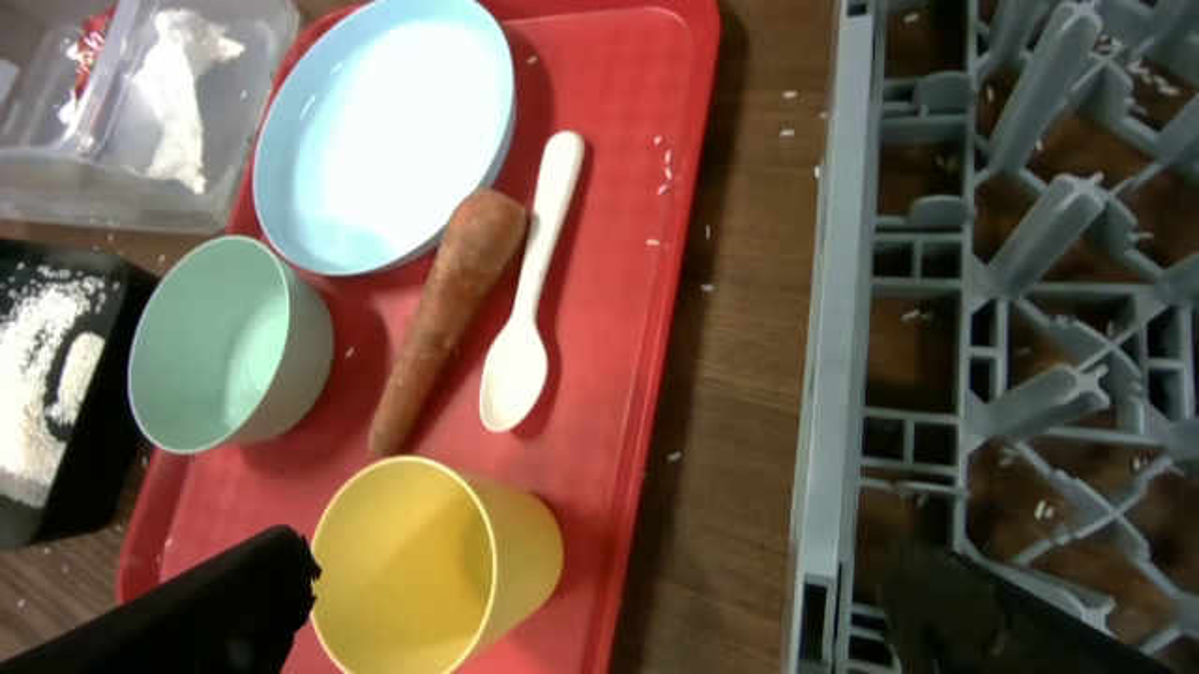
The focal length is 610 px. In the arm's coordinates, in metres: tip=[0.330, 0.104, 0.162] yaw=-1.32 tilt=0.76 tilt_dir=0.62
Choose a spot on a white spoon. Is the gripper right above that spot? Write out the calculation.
White spoon: at (518, 362)
Spot straight below the gripper: (729, 526)
Gap right in the image ≈ -0.096 m
Gap up in the image ≈ 0.074 m
Image right, in the arm's axes = (cos(yaw), sin(yaw)) = (cos(-1.32), sin(-1.32)) = (0.248, -0.969)
Image up, in the arm's axes = (-sin(yaw), cos(yaw)) = (0.969, 0.248)
Move = gap right × image right + gap up × image up = -0.096 × (0.248, -0.969) + 0.074 × (0.969, 0.248) = (0.048, 0.111) m
Goal = tip + move = (0.330, 0.104) + (0.048, 0.111) = (0.378, 0.215) m
Distance to move = √(0.048² + 0.111²) = 0.121 m
Lined up (within 0.02 m)? 0.121 ≥ 0.02, so no
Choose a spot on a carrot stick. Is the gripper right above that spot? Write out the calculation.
Carrot stick: at (484, 231)
Spot straight below the gripper: (729, 526)
Gap right in the image ≈ -0.104 m
Gap up in the image ≈ 0.133 m
Image right, in the arm's axes = (cos(yaw), sin(yaw)) = (cos(-1.32), sin(-1.32)) = (0.248, -0.969)
Image up, in the arm's axes = (-sin(yaw), cos(yaw)) = (0.969, 0.248)
Move = gap right × image right + gap up × image up = -0.104 × (0.248, -0.969) + 0.133 × (0.969, 0.248) = (0.103, 0.134) m
Goal = tip + move = (0.330, 0.104) + (0.103, 0.134) = (0.433, 0.238) m
Distance to move = √(0.103² + 0.134²) = 0.169 m
Lined up (within 0.02 m)? 0.169 ≥ 0.02, so no
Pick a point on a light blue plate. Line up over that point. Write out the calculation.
Light blue plate: at (388, 124)
Spot straight below the gripper: (729, 526)
Gap right in the image ≈ -0.195 m
Gap up in the image ≈ 0.233 m
Image right, in the arm's axes = (cos(yaw), sin(yaw)) = (cos(-1.32), sin(-1.32)) = (0.248, -0.969)
Image up, in the arm's axes = (-sin(yaw), cos(yaw)) = (0.969, 0.248)
Move = gap right × image right + gap up × image up = -0.195 × (0.248, -0.969) + 0.233 × (0.969, 0.248) = (0.177, 0.247) m
Goal = tip + move = (0.330, 0.104) + (0.177, 0.247) = (0.507, 0.351) m
Distance to move = √(0.177² + 0.247²) = 0.304 m
Lined up before moving (within 0.02 m)? 0.304 ≥ 0.02, so no
